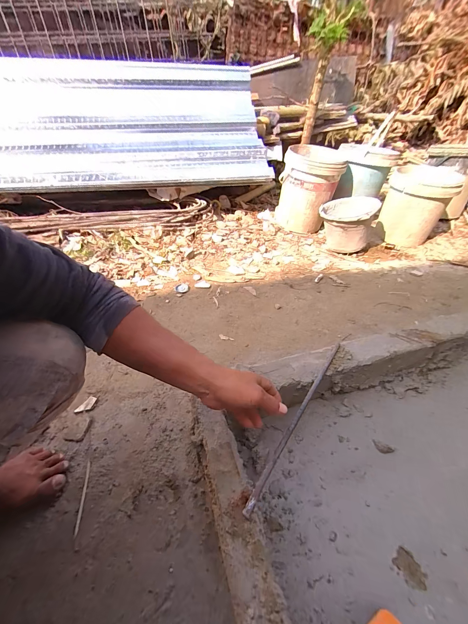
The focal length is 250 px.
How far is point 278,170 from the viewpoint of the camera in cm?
208.0

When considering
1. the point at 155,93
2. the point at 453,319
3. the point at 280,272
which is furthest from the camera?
the point at 155,93

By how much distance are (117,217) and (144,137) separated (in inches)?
27.45

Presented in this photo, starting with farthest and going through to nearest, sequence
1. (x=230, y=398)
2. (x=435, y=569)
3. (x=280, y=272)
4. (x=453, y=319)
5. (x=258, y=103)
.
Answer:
(x=258, y=103), (x=280, y=272), (x=453, y=319), (x=435, y=569), (x=230, y=398)

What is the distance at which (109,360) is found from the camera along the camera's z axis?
0.740 meters

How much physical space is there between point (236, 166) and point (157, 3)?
124.6 cm

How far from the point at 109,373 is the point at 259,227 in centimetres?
111.0

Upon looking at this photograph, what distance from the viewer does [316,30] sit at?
1735mm

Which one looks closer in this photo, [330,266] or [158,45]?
[330,266]

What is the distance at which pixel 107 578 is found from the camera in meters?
0.408

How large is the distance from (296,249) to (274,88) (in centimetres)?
153.2

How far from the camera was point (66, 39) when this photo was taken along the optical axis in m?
1.617

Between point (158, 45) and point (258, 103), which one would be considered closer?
point (158, 45)

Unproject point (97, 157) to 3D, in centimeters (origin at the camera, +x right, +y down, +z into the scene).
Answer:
(-79.6, -90.0, 146.5)

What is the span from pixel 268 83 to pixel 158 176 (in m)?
1.301

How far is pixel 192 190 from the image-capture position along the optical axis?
1.441m

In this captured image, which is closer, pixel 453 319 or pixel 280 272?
pixel 453 319

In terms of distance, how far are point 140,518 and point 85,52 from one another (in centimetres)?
248.3

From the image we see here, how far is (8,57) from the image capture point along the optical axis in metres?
1.611

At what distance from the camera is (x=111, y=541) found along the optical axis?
444mm

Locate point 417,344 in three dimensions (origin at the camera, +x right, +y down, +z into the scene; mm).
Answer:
(465, 83, 637)

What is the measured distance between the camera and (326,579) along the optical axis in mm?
414

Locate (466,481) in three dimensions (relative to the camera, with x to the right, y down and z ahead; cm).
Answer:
(48.7, 35.4, 52.4)
